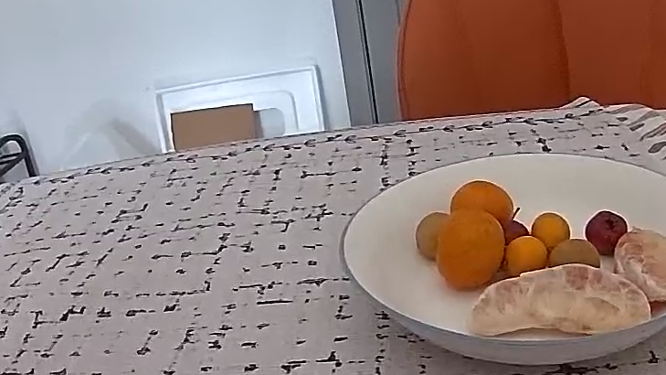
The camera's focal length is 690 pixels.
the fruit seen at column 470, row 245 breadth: 0.035 meters
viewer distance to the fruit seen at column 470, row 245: 0.351 meters
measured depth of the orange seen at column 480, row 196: 0.396 meters
